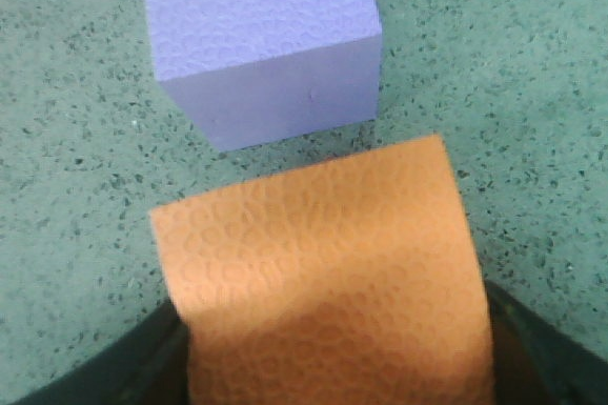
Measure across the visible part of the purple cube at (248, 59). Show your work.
Physical span ~ 6.2 cm
Edges: (154, 59), (380, 59)
Apparent span = 380 - 154 = 226 px
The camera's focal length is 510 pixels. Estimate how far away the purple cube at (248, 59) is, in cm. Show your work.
Depth = focal length * physical span / apparent span = 510 * 6.2 / 226 = 14.0 cm
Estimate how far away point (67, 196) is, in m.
0.194
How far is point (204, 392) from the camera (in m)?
0.092
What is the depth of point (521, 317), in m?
0.092
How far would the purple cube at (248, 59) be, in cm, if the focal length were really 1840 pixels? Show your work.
Depth = focal length * physical span / apparent span = 1840 * 6.2 / 226 = 50.5 cm
